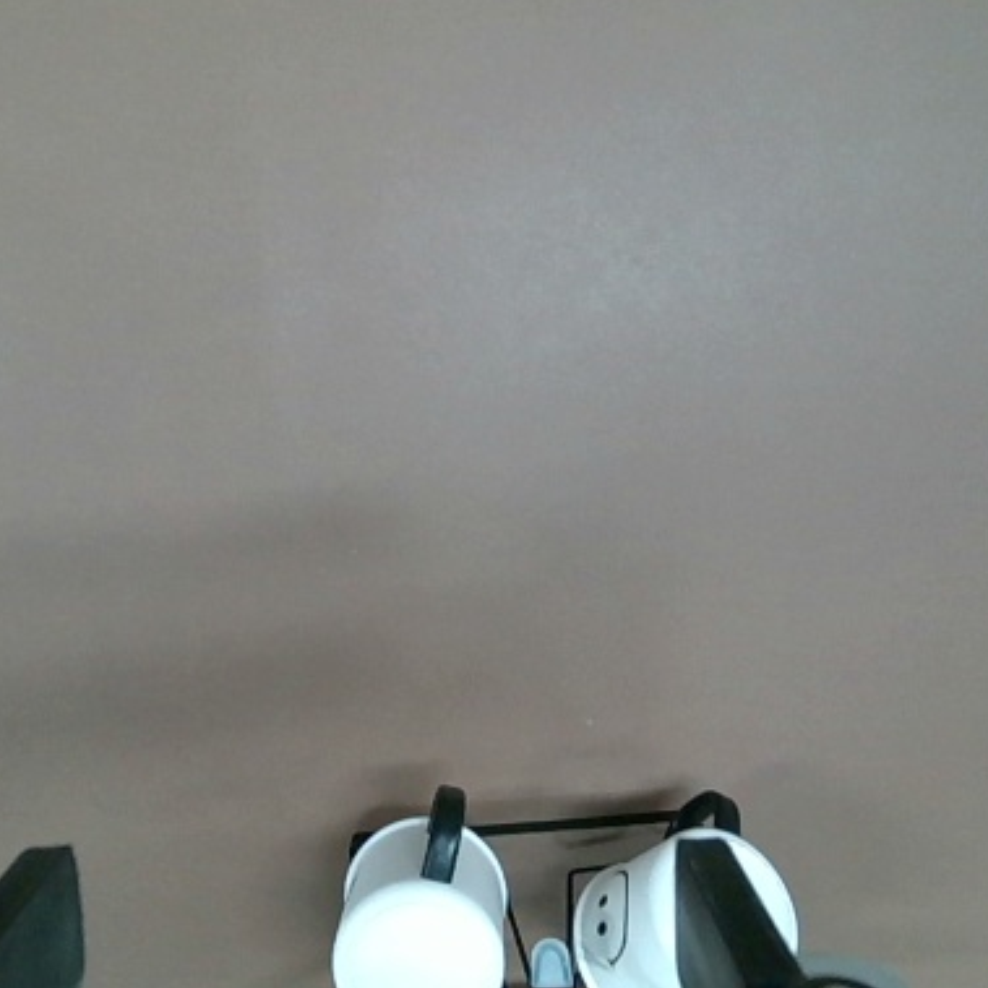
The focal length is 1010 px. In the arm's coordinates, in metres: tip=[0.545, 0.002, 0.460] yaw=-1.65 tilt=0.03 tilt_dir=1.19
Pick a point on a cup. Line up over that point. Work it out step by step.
Cup: pixel (426, 892)
Spot straight below the gripper: (441, 506)
Gap right in the picture ≈ -0.007 m
Gap up in the picture ≈ -0.179 m
Picture right, in the arm's axes = (cos(yaw), sin(yaw)) = (cos(-1.65), sin(-1.65)) = (-0.079, -0.997)
Picture up, in the arm's axes = (-sin(yaw), cos(yaw)) = (0.997, -0.079)
Move = gap right × picture right + gap up × picture up = -0.007 × (-0.079, -0.997) + (-0.179) × (0.997, -0.079) = (-0.178, 0.021) m
New position = tip + move = (0.545, 0.002) + (-0.178, 0.021) = (0.367, 0.023) m
Length of the move = √((-0.178)² + 0.021²) = 0.179 m
Lined up already (within 0.02 m)? 0.179 ≥ 0.02, so no
